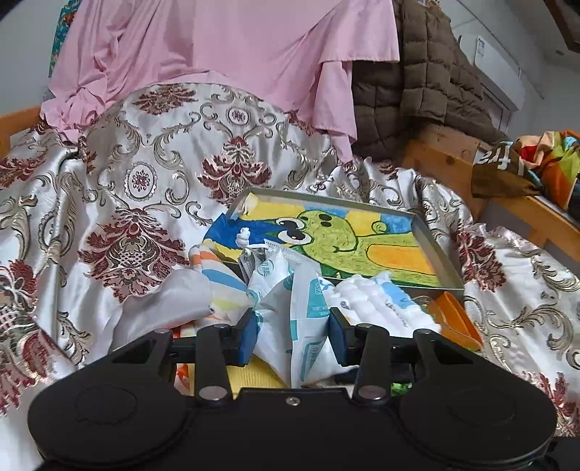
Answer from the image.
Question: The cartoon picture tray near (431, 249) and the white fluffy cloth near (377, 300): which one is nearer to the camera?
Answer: The white fluffy cloth.

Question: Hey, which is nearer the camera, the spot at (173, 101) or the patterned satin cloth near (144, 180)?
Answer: The patterned satin cloth near (144, 180).

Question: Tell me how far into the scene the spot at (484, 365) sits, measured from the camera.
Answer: 6.1 cm.

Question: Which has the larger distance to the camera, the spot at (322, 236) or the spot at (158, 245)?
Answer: The spot at (322, 236).

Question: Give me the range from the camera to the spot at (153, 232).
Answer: 33.7 cm.

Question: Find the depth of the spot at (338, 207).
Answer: 53.4 cm.

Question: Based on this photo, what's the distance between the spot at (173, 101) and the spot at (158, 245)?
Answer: 42.2 cm.

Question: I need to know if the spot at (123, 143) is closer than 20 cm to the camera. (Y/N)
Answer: N.

